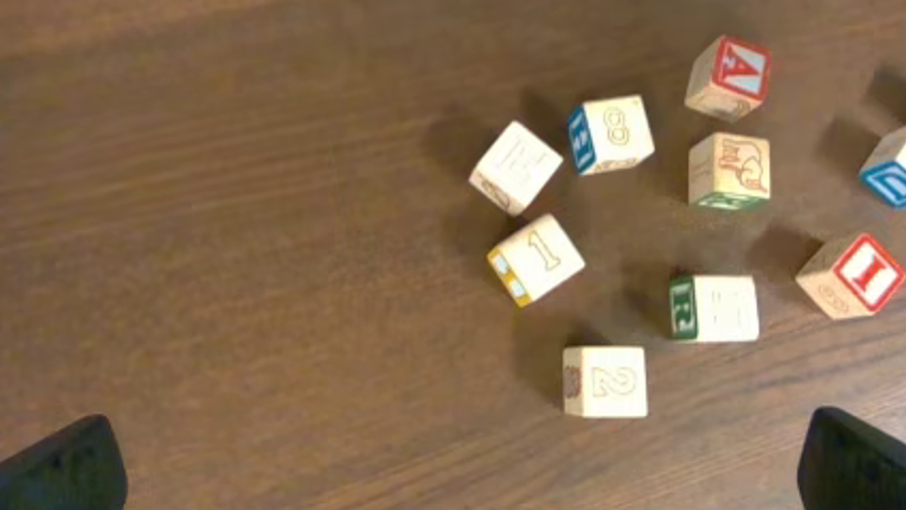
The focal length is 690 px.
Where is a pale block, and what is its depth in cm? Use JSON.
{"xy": [604, 368], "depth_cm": 30.9}
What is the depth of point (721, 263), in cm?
36.1
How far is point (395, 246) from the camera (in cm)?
34.0
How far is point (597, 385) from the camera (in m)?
0.31
